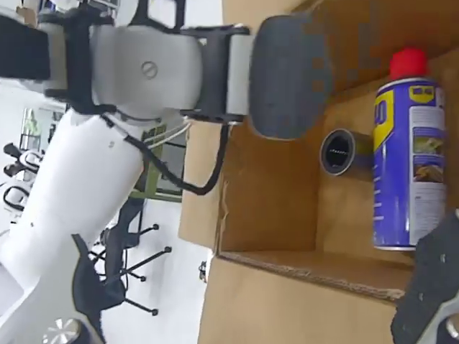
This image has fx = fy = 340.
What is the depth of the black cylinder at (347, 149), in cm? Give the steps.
Actual span ≈ 4.8 cm
Edge pixels: (344, 175), (350, 130)
Apparent span = √((350 − 344)² + (175 − 130)²) = 45 px
Distance = focal length × actual span ÷ apparent span = 340 × 4.8 ÷ 45 = 36.3 cm
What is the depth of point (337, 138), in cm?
37.3
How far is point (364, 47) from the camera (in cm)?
34.2
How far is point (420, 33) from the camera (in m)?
0.31
